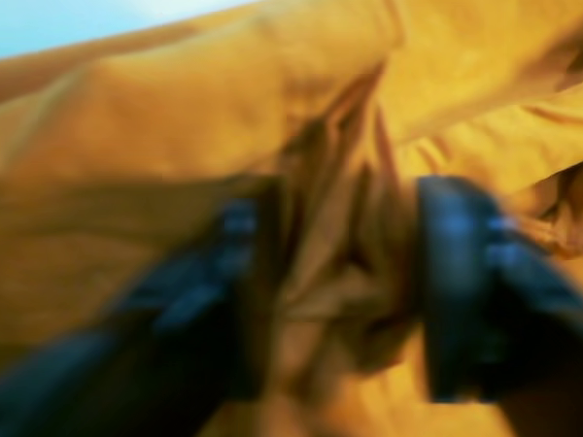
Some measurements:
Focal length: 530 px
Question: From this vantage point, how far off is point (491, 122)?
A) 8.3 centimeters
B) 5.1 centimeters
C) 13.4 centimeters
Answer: C

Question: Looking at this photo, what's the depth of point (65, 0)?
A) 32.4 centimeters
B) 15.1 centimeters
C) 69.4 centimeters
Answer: B

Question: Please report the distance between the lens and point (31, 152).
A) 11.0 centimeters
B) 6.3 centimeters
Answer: A

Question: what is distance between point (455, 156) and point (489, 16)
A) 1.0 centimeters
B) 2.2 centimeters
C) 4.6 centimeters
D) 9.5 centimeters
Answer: C

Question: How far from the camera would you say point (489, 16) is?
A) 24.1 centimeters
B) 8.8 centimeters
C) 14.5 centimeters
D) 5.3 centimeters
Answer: C

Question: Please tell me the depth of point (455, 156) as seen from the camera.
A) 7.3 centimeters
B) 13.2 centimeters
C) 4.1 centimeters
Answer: B

